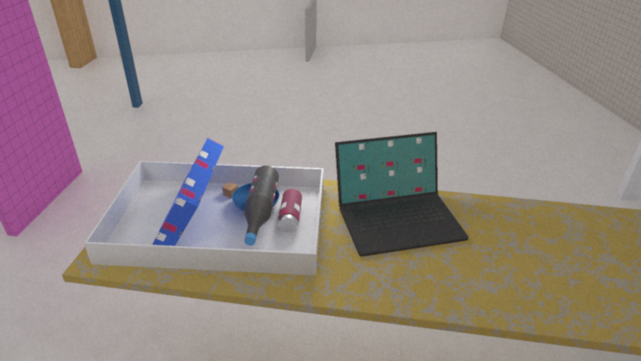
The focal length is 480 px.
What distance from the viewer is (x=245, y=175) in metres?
1.58

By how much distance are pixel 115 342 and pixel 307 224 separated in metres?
0.94

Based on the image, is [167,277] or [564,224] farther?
[564,224]

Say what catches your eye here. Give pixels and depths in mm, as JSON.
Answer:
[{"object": "jar", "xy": [290, 210], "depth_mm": 1386}, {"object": "block", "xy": [229, 189], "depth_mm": 1520}, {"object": "box", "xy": [189, 195], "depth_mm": 1241}, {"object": "laptop", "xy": [393, 194], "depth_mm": 1521}]

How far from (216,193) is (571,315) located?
1056 mm

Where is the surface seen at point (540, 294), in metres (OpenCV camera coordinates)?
(0.557, 0.289, 1.222)

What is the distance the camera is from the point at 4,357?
5.691ft

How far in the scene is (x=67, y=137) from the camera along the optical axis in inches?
100.88

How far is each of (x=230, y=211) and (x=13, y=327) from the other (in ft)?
3.53

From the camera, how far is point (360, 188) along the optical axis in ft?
4.90

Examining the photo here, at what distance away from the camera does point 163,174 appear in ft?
5.23

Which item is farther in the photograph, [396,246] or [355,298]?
[396,246]

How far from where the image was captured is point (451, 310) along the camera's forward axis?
1.18m

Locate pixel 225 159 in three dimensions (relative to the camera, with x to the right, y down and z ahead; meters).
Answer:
(-0.561, -0.125, 2.858)

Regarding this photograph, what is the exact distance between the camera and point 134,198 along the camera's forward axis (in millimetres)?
1525

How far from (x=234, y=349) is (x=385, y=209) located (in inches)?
31.48

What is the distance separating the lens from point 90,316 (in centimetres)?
189.0

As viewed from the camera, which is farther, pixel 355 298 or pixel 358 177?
pixel 358 177
